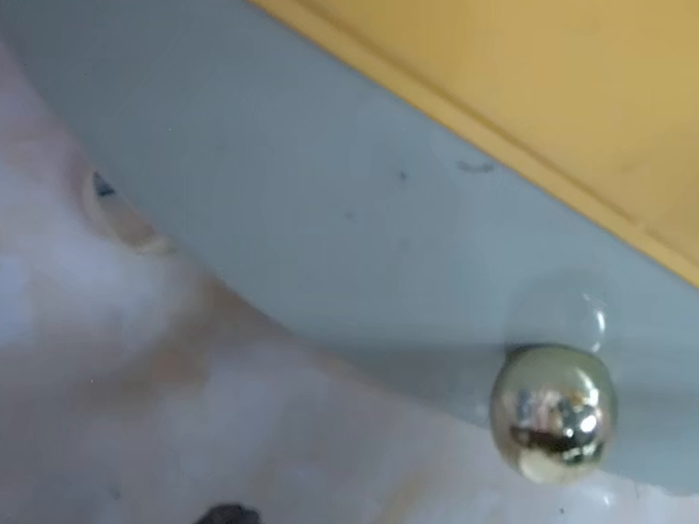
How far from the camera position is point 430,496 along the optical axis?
0.518 ft

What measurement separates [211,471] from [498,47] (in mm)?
114

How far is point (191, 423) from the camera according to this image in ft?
0.482

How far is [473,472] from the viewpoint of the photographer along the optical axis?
0.537 ft

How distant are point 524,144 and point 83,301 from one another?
112 mm

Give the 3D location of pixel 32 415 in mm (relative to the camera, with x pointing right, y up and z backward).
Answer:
(-54, -25, -139)

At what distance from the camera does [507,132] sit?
62 millimetres

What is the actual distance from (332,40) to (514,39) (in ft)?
0.058

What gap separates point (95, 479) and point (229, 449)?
23 mm

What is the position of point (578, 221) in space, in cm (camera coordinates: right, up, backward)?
(2.6, 0.4, -6.8)

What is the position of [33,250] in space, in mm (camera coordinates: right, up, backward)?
(-59, 3, -149)

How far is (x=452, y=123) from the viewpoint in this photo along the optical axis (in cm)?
6.4

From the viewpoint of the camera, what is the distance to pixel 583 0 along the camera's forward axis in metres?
0.048

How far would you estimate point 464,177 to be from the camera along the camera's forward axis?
0.069 meters

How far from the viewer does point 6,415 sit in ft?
0.452

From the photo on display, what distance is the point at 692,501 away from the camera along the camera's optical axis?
18.5 cm
